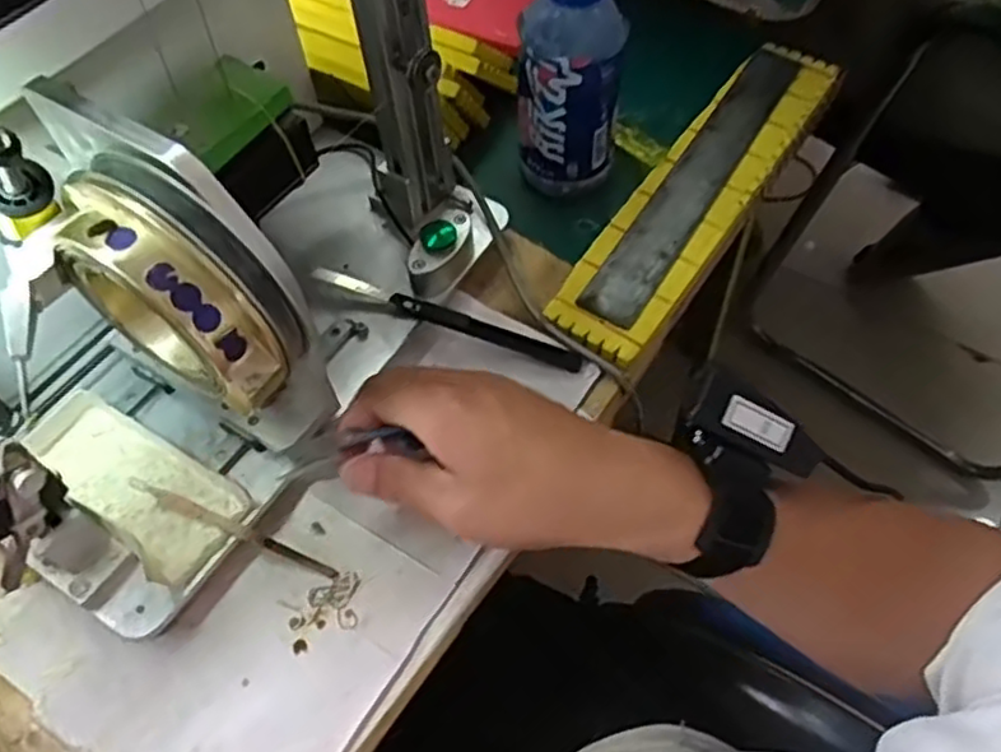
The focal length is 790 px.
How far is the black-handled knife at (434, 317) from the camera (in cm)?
50.3
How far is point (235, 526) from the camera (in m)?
0.426
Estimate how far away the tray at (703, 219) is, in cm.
58.2
